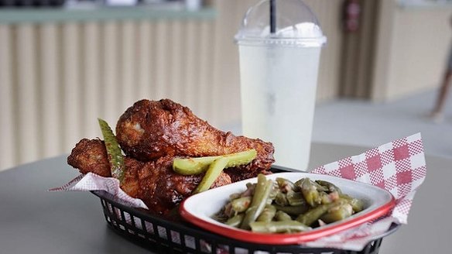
point-to-point distance the bowl of green beans at column 286, row 207–the spot at column 251, row 57 - 0.319 m.
the checkered paper liner at column 362, row 167 depth (from camera) - 0.900 m.
depth separation the bowl of green beans at column 286, row 207 to the spot at column 283, row 5 - 0.334 m.
nearer item, the fried chicken piece at column 142, row 176 vs the spot at column 307, row 62 - The fried chicken piece at column 142, row 176.
the green pickle spear at column 207, row 160 z distance from camera - 0.838 m.
